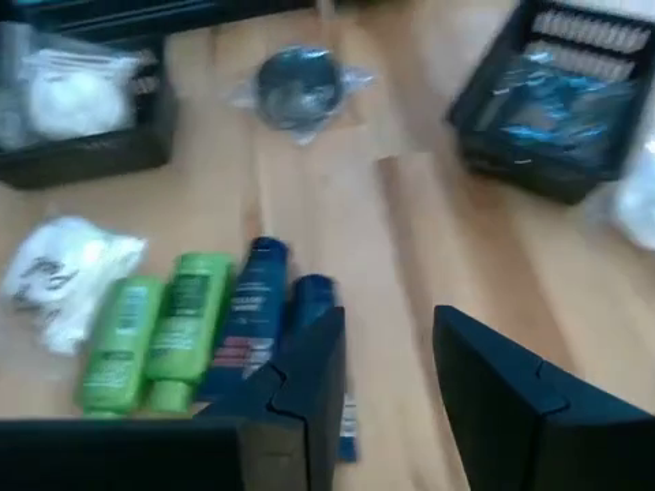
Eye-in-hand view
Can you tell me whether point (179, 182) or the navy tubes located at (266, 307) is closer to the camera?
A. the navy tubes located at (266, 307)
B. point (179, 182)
A
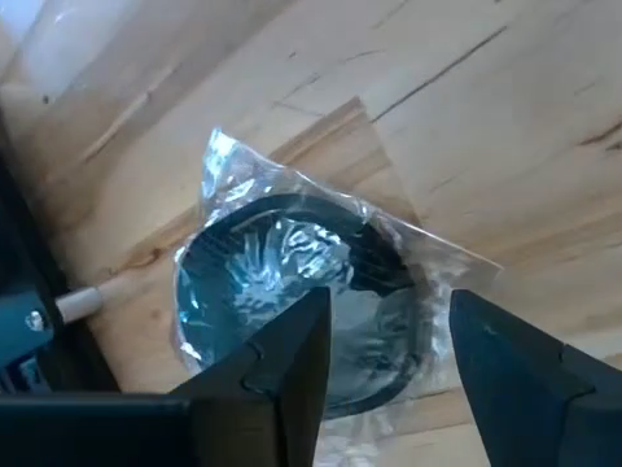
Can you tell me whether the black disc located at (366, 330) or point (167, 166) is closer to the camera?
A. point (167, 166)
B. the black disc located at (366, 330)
B
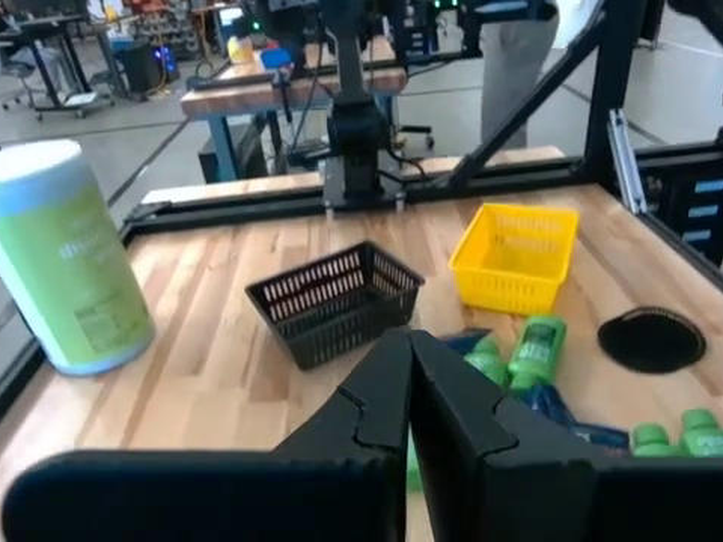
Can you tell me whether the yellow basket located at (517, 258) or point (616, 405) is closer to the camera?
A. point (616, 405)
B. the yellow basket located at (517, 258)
A
